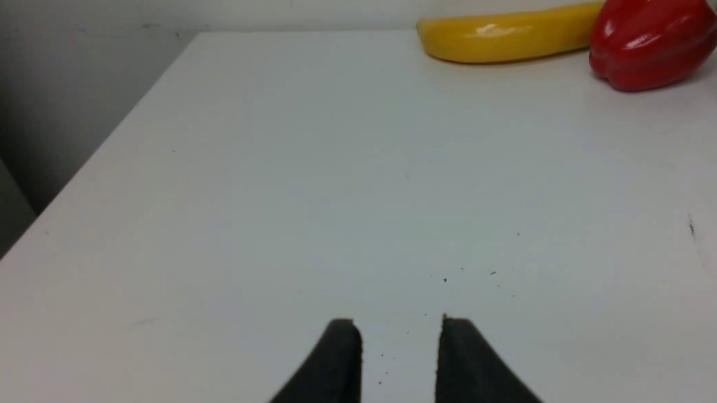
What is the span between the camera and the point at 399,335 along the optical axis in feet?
0.956

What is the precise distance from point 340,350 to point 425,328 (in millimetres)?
200

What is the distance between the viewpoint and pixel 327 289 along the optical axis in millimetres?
318

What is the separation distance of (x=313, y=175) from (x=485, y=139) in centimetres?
11.9

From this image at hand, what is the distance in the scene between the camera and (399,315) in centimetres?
30.1

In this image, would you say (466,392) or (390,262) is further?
(390,262)

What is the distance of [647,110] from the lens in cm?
42.5

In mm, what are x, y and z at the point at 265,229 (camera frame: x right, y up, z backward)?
(-54, -16, -360)

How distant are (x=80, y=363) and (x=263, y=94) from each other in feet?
0.833

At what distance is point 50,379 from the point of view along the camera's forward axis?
289mm

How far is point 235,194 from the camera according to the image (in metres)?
0.387

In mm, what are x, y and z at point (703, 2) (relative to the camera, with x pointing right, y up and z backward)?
(228, 132, -402)

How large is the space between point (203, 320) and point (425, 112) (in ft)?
0.729

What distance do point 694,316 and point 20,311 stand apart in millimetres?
333

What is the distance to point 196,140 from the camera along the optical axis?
43.9 cm

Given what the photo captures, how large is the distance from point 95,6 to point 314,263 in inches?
15.39

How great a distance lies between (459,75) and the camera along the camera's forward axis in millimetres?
485

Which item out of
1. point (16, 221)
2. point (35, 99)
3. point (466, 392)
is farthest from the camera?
point (35, 99)

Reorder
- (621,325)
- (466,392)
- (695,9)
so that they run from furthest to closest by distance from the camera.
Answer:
(695,9)
(621,325)
(466,392)

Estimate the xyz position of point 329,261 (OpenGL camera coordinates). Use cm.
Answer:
(-1.6, -3.3, -33.4)

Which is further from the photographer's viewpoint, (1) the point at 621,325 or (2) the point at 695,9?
(2) the point at 695,9

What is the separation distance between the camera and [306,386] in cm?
8.8

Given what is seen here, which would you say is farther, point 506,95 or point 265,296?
point 506,95
